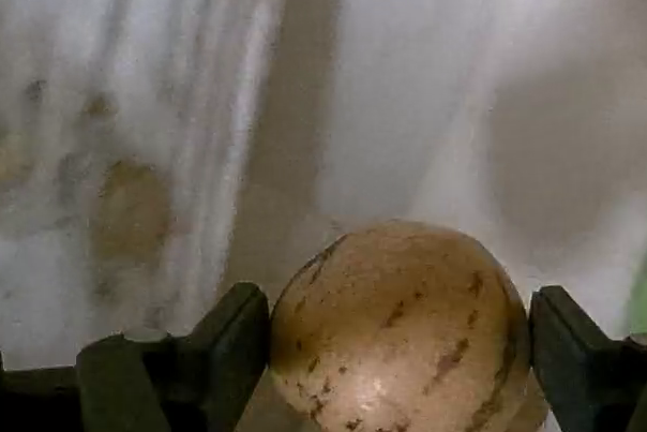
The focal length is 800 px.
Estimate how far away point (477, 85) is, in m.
0.334
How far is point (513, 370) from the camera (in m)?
0.133
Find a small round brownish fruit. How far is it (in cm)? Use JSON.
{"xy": [399, 334], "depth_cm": 12.8}
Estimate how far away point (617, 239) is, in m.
0.254
